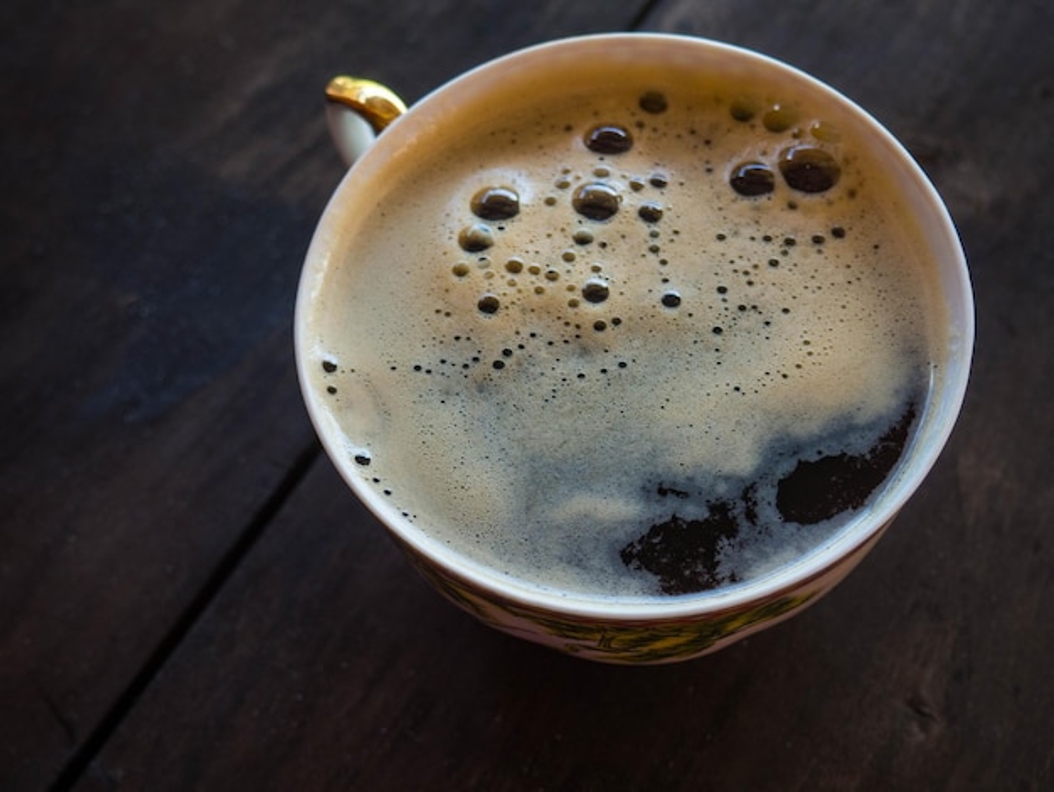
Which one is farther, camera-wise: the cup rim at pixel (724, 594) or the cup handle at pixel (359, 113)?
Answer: the cup handle
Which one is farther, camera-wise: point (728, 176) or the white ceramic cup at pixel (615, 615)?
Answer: point (728, 176)
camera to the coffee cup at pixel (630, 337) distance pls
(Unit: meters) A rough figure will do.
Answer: about 0.23m
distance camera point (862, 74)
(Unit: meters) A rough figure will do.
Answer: about 0.29m
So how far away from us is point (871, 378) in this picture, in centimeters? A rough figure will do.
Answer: about 22cm
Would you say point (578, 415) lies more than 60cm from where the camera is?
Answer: no
